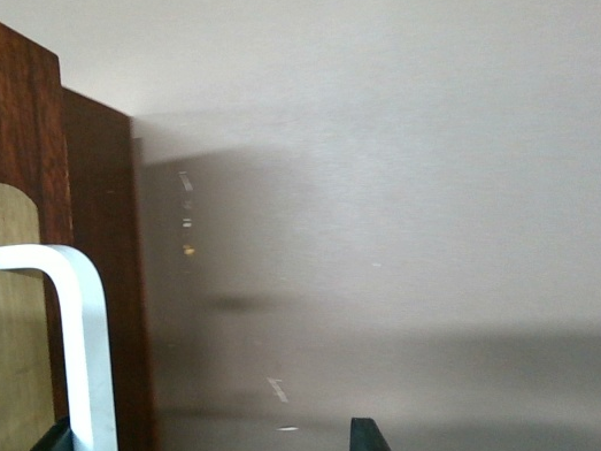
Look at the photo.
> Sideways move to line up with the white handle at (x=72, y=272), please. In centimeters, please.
Just about 4.2 cm to the left.
